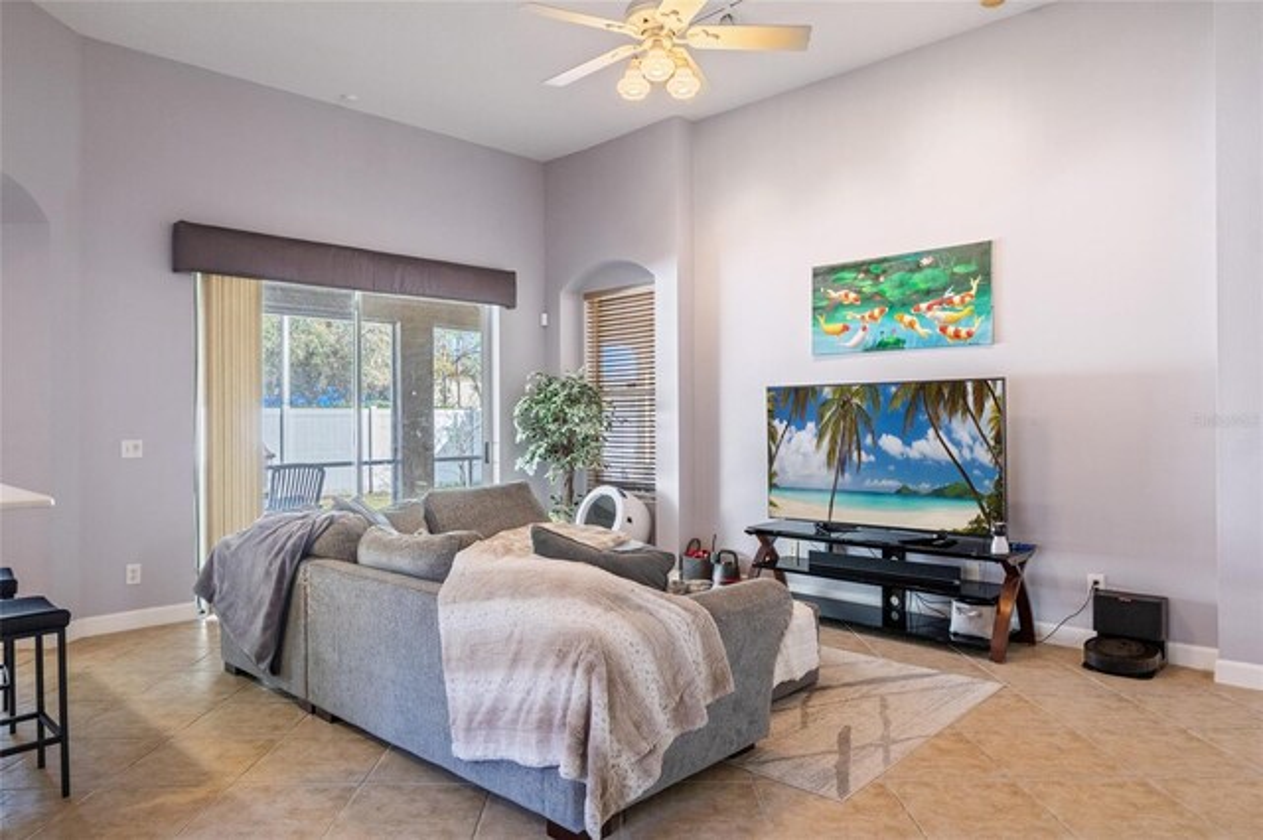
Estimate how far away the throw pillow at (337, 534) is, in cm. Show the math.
Edges: (350, 513), (331, 560)
Actual size: about 21.0 cm
Apparent size = sqrt((350 - 331)^2 + (560 - 513)^2) = 51 px
Focal length: about 810 px
Distance from the camera = focal length * actual size / apparent size = 810 * 21.0 / 51 = 333.5 cm
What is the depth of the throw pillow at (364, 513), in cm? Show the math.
Edges: (331, 503), (396, 529)
Actual size: about 33.2 cm
Apparent size = sqrt((396 - 331)^2 + (529 - 503)^2) = 70 px
Distance from the camera = focal length * actual size / apparent size = 810 * 33.2 / 70 = 384.2 cm
